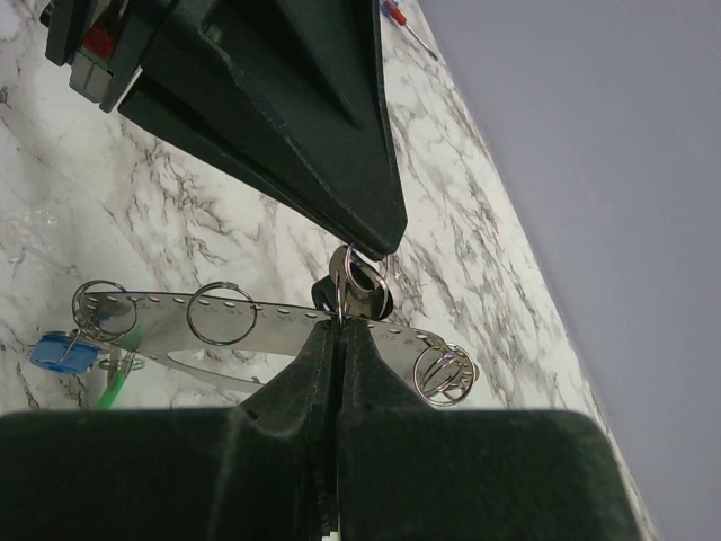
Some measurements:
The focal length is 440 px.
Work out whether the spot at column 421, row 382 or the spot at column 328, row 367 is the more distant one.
the spot at column 421, row 382
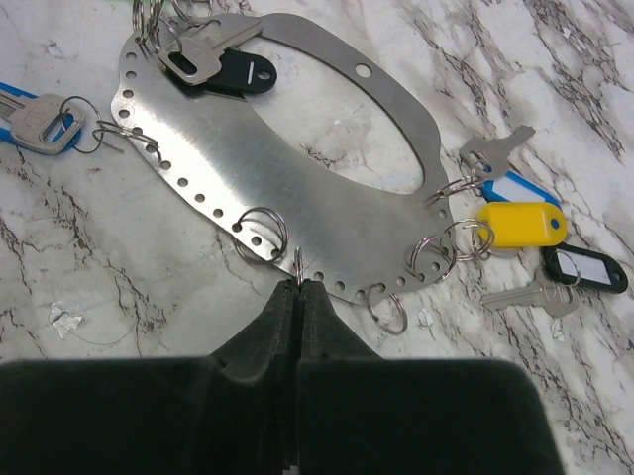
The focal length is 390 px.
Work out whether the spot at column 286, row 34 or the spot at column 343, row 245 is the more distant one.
the spot at column 286, row 34
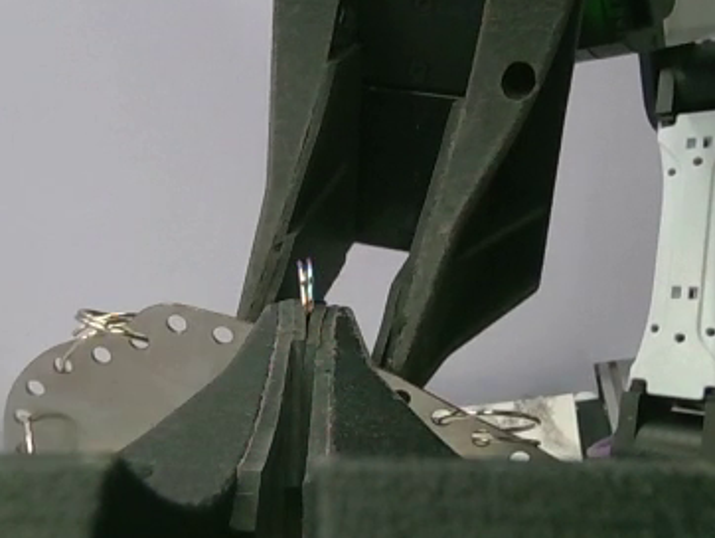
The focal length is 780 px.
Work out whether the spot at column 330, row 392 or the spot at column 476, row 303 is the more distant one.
the spot at column 476, row 303
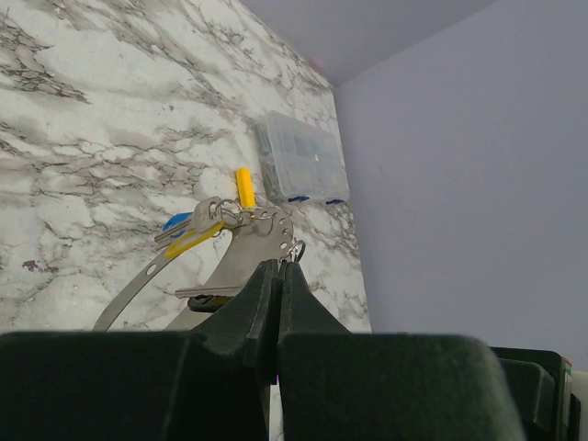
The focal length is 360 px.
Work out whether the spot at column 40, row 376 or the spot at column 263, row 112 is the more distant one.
the spot at column 263, row 112
